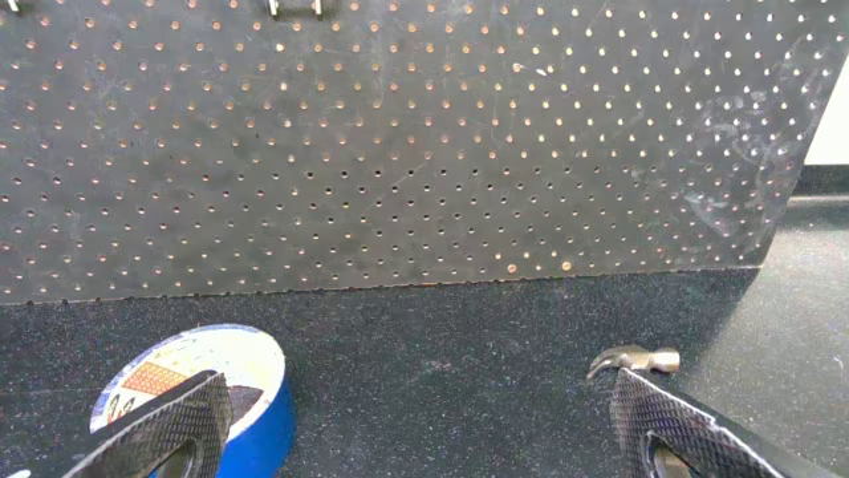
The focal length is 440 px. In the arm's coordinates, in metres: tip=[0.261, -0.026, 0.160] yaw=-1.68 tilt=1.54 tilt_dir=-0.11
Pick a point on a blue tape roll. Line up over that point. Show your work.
Blue tape roll: pixel (269, 432)
Going straight down, the gripper lands: below the picture
Error right in the picture ≈ -0.077 m
Error up in the picture ≈ 0.073 m
Picture right, in the arm's axes = (cos(yaw), sin(yaw)) = (cos(-1.68), sin(-1.68)) = (-0.109, -0.994)
Picture up, in the arm's axes = (-sin(yaw), cos(yaw)) = (0.994, -0.109)
Move = error right × picture right + error up × picture up = -0.077 × (-0.109, -0.994) + 0.073 × (0.994, -0.109) = (0.081, 0.069) m
Target = tip + move = (0.261, -0.026) + (0.081, 0.069) = (0.342, 0.043) m
Distance to move = √(0.081² + 0.069²) = 0.106 m
Lined up to begin with (within 0.02 m)? 0.106 ≥ 0.02, so no
